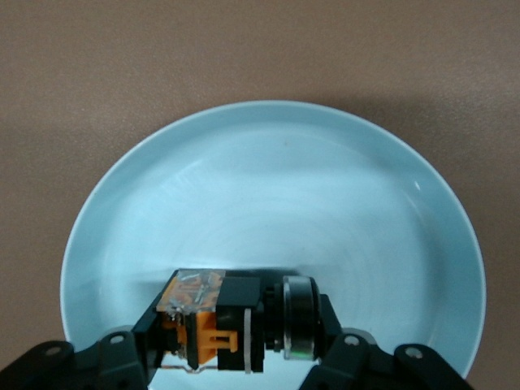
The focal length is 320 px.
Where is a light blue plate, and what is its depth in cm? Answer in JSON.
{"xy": [304, 187], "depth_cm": 13.7}
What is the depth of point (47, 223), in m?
0.149
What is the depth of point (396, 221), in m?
0.139
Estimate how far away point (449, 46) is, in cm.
13.2
